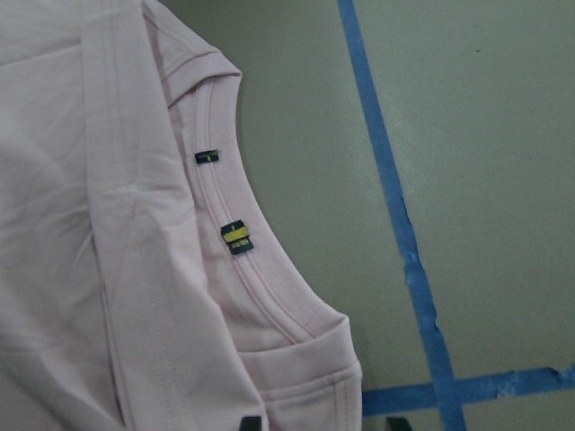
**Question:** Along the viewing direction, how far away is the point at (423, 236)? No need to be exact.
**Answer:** Estimated at 8 in.

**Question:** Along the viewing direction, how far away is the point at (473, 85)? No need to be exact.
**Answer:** Estimated at 10 in.

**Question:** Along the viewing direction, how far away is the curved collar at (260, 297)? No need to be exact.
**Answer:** Estimated at 8 in.

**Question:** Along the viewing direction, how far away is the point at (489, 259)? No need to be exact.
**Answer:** Estimated at 8 in.

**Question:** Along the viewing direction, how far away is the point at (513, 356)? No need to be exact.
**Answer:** Estimated at 7 in.

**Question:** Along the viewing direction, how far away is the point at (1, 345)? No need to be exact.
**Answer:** Estimated at 7 in.

